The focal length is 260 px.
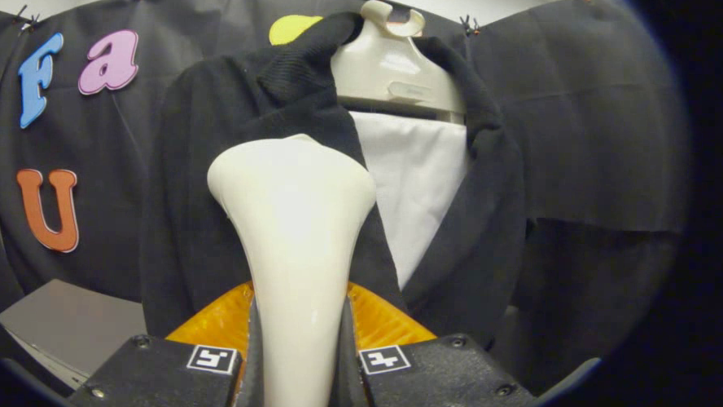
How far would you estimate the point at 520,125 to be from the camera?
673 mm

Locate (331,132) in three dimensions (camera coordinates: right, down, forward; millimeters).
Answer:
(-19, -53, 165)

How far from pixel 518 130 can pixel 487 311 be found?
691mm

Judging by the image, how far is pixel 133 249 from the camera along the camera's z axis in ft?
1.615

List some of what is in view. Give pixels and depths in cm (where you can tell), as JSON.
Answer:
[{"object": "white panel", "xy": [416, 180], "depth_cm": 20.5}, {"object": "pale hanger", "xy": [392, 62]}, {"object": "black jacket", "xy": [200, 205]}, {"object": "steamer", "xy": [291, 205]}]

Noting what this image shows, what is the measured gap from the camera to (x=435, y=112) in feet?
0.747

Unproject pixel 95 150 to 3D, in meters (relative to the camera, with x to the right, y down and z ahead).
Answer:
(-0.678, -0.136, 0.399)

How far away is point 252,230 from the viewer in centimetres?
11.6

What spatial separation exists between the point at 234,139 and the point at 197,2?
74.0 centimetres

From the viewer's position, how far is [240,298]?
113 millimetres

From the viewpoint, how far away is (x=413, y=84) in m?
0.214

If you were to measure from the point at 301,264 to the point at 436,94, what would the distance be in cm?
21.1

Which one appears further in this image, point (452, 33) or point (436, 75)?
point (452, 33)

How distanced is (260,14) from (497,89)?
80.3cm

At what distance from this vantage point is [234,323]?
0.303ft

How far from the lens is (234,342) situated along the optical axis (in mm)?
80

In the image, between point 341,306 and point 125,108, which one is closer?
point 341,306
